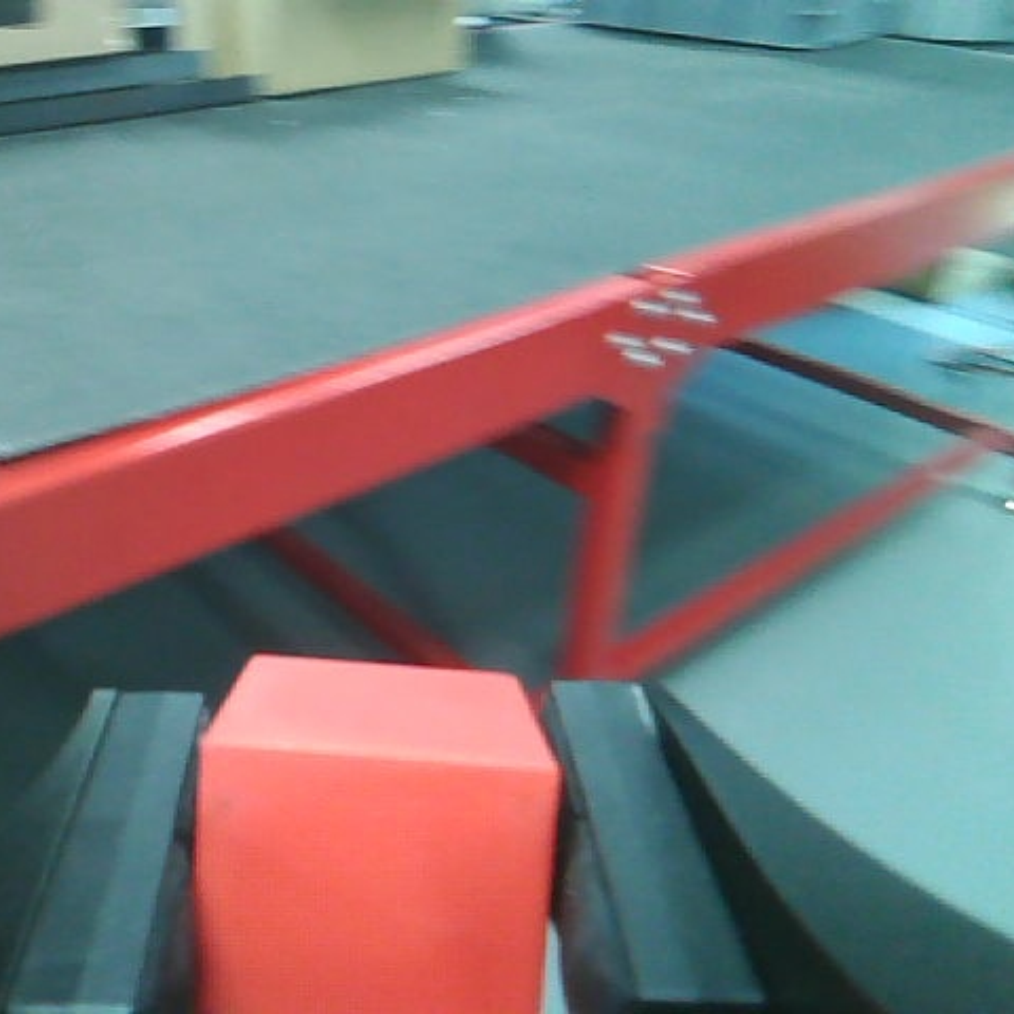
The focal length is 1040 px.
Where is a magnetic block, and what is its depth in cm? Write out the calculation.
Pixel: (374, 867)
Opposite edges: (196, 832), (555, 846)
Apparent size = √((555 − 196)² + (846 − 832)²) = 359 px
Physical size ≈ 3.4 cm
Distance = focal length × physical size ÷ apparent size = 1040 × 3.4 ÷ 359 = 9.8 cm
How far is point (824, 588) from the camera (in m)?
1.516
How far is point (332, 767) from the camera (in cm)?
9.9
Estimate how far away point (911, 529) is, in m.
1.662
